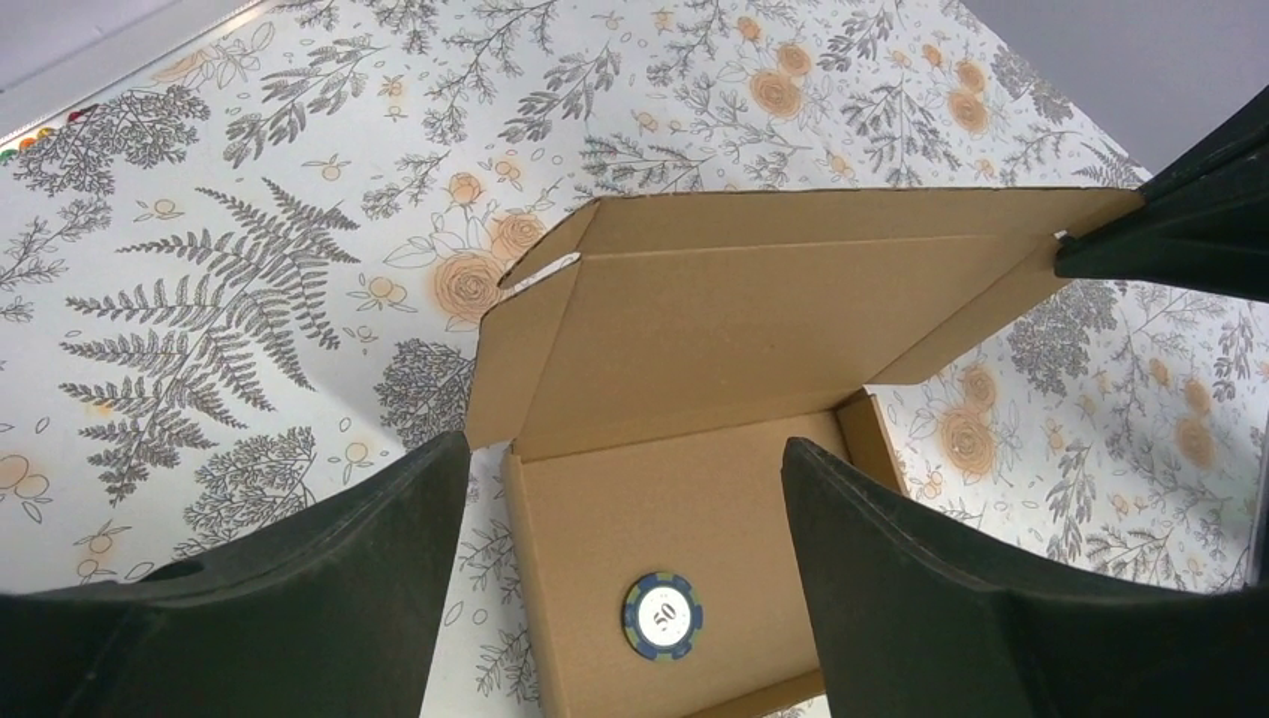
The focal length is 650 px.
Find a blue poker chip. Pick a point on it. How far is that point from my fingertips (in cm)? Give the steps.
Where the fingertips would meet: at (628, 447), depth ≈ 14.9 cm
Blue poker chip: at (663, 614), depth ≈ 30.1 cm
Forward = object depth − fingertip depth = 30.1 − 14.9 = 15.2 cm
Right of the fingertips ≈ 1.4 cm
Down from the fingertips ≈ 9.8 cm
Total distance = √(forward² + right² + down²) = √(15.2² + 1.4² + 9.8²) = 18.1 cm
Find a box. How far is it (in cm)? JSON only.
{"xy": [693, 347], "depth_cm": 23.9}
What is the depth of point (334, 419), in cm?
28.7
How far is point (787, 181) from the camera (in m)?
0.424
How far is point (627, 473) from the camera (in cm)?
31.8
